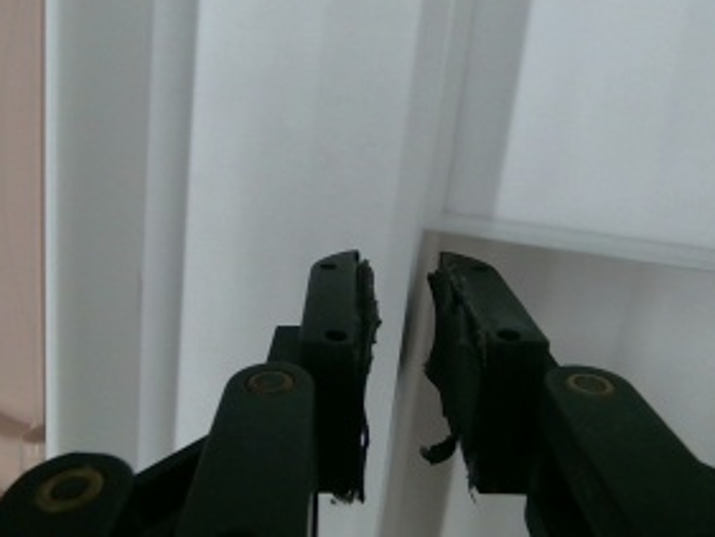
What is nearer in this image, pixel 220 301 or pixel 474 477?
pixel 474 477

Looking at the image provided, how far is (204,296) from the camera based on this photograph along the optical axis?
138 mm

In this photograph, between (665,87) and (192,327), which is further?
(192,327)

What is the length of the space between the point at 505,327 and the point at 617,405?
0.017m

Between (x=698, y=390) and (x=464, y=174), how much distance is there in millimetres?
64

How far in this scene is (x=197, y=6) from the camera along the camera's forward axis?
0.126 m

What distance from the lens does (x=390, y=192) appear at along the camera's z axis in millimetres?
120

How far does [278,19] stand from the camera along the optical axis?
0.395ft

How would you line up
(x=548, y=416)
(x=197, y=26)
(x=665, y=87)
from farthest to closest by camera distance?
(x=197, y=26) > (x=665, y=87) > (x=548, y=416)

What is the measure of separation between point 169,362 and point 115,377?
0.044 ft

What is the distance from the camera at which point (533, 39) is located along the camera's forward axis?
0.107 meters

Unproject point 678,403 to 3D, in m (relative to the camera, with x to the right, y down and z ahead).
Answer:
(0.066, 0.028, 0.112)

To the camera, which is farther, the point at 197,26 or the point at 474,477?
the point at 197,26

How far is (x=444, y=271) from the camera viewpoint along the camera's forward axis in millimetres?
100

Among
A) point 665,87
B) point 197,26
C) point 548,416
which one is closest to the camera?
point 548,416

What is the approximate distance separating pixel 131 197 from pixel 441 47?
0.079 m

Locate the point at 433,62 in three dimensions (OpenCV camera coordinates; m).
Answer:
(0.016, -0.042, 0.113)

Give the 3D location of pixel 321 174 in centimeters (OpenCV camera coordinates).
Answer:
(-0.8, -2.1, 12.4)

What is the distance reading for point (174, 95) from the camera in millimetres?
130

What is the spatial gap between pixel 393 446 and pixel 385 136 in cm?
7.3

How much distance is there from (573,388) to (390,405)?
62mm

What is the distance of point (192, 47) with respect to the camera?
0.418 ft

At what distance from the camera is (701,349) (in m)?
0.110
